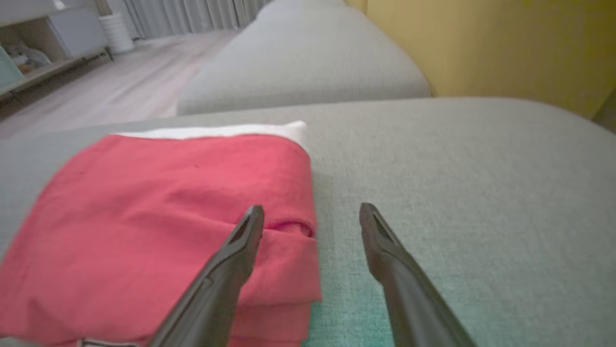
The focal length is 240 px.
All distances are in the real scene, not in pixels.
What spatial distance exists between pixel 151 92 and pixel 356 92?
161.5 centimetres

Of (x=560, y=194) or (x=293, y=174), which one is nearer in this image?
(x=293, y=174)

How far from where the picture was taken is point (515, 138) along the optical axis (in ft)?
0.760

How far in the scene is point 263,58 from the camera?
1.779ft

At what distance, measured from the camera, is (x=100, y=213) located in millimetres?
123

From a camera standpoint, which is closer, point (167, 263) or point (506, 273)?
point (167, 263)

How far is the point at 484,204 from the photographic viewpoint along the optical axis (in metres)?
0.168

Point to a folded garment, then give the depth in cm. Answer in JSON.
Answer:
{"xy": [159, 222], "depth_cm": 11.4}

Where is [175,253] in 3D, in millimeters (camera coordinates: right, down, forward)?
(-61, 28, 108)

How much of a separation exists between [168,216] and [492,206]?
0.205 meters

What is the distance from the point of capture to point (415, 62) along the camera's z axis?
1.915 ft

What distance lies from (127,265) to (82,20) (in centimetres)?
306.1

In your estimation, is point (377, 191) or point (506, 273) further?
point (377, 191)

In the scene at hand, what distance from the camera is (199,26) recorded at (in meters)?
2.985

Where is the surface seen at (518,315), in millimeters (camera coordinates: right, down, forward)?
(108, 63, 117)

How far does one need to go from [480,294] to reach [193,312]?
0.460 feet

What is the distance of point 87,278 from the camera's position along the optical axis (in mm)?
97

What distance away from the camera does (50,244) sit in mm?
112
